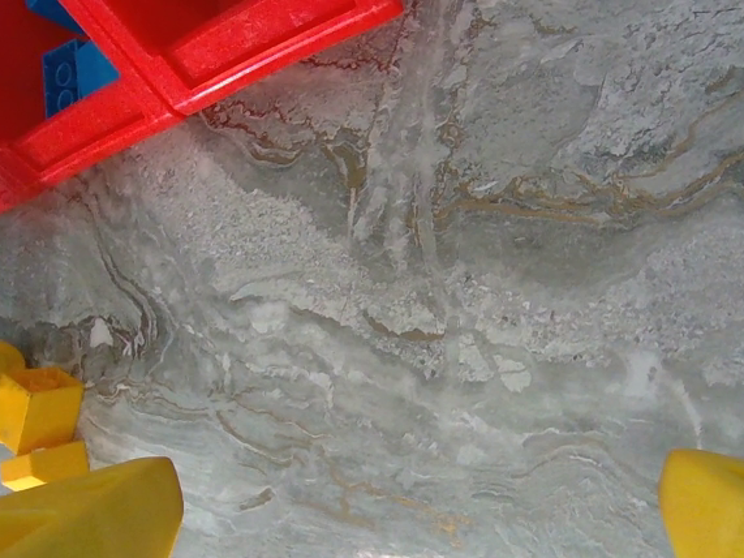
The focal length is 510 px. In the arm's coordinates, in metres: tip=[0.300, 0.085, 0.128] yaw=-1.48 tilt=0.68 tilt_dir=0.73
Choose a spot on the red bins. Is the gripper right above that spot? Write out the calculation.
Red bins: pixel (257, 33)
Where the gripper would land: (548, 400)
Offset right in the image ≈ -0.104 m
Offset up in the image ≈ 0.152 m
Image right, in the arm's axes = (cos(yaw), sin(yaw)) = (cos(-1.48), sin(-1.48)) = (0.091, -0.996)
Image up, in the arm's axes = (-sin(yaw), cos(yaw)) = (0.996, 0.091)
Move = offset right × image right + offset up × image up = -0.104 × (0.091, -0.996) + 0.152 × (0.996, 0.091) = (0.142, 0.117) m
Goal = tip + move = (0.300, 0.085) + (0.142, 0.117) = (0.442, 0.202) m
Length of the move = √(0.142² + 0.117²) = 0.184 m
Lined up (within 0.02 m)? 0.184 ≥ 0.02, so no
